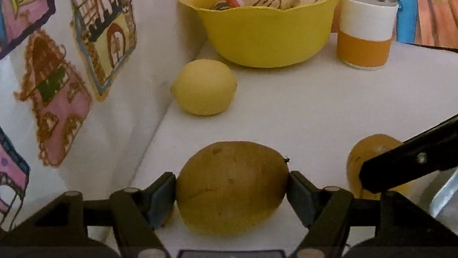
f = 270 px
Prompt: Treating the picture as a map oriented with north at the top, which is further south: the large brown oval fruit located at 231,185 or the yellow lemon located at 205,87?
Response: the large brown oval fruit

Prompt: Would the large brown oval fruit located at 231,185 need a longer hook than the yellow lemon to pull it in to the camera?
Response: no

